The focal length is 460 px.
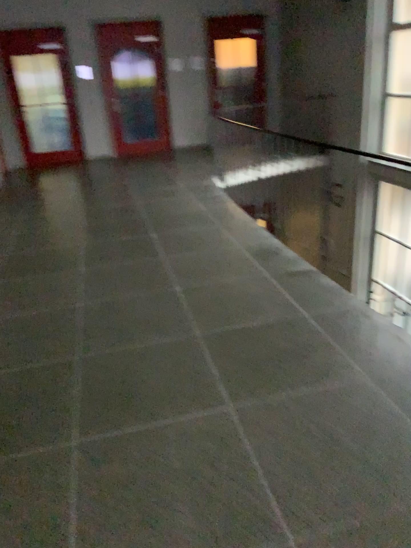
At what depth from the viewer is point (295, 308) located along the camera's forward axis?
2912 mm

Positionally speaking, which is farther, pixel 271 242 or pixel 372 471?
pixel 271 242

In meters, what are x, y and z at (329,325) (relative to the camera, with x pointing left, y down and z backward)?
(-0.74, 0.34, -2.68)

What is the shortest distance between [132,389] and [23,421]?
51 centimetres

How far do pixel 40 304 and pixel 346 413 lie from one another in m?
2.19

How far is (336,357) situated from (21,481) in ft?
5.13

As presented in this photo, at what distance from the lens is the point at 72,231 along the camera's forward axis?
4.72 meters

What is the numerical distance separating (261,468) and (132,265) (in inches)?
91.0

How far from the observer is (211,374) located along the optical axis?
90.7 inches

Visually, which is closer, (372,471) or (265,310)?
(372,471)

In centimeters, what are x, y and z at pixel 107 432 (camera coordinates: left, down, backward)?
(42, 71, -196)

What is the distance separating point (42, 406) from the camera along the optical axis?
2160 millimetres

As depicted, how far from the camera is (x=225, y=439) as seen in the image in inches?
74.2

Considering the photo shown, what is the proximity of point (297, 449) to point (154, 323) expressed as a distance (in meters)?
1.29

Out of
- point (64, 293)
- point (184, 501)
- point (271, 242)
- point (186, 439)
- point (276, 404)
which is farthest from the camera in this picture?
point (271, 242)

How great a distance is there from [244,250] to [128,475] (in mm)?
2458

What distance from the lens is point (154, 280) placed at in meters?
3.44

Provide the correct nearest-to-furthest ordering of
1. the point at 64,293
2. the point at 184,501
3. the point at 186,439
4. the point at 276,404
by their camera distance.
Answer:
the point at 184,501
the point at 186,439
the point at 276,404
the point at 64,293

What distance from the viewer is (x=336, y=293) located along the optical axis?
10.0ft

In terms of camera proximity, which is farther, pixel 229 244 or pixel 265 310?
pixel 229 244

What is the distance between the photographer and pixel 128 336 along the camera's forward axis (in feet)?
8.91

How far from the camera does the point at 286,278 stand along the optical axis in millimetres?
3344

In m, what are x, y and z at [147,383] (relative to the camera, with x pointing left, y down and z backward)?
(0.28, 0.57, -2.27)
